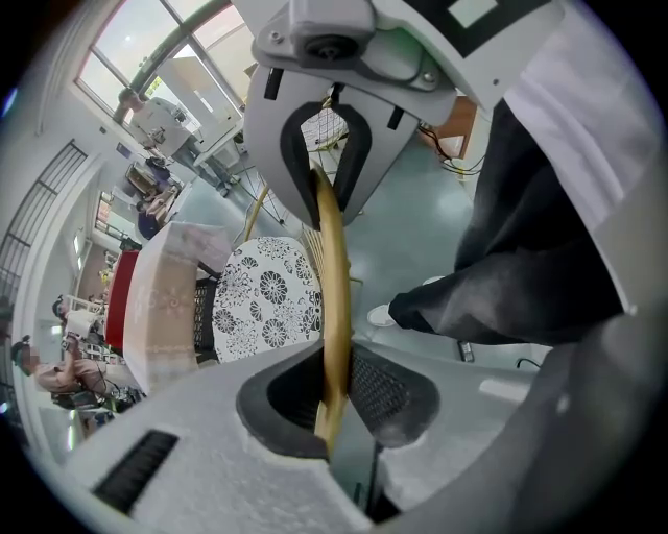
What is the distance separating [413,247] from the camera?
82.6 cm

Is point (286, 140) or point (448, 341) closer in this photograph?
point (286, 140)

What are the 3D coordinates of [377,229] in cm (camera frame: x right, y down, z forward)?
(26.1, -20.5, 92.0)

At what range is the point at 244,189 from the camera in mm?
1584

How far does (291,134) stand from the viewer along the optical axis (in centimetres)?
7.4

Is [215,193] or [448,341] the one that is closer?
[448,341]

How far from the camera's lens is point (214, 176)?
5.052 feet

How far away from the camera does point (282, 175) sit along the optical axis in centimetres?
9.1

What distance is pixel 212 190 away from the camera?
1.931m

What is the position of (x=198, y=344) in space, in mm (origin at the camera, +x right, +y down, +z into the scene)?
(-664, 399, 581)

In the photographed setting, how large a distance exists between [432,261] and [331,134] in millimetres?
805

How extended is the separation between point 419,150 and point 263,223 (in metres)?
1.448

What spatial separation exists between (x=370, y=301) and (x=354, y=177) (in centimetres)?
76.3

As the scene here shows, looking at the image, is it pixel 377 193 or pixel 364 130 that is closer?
pixel 364 130

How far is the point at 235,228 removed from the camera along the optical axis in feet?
4.518

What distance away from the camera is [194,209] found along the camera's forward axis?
1.947 meters

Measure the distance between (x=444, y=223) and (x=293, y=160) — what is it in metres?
1.023

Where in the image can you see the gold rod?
(332,304)
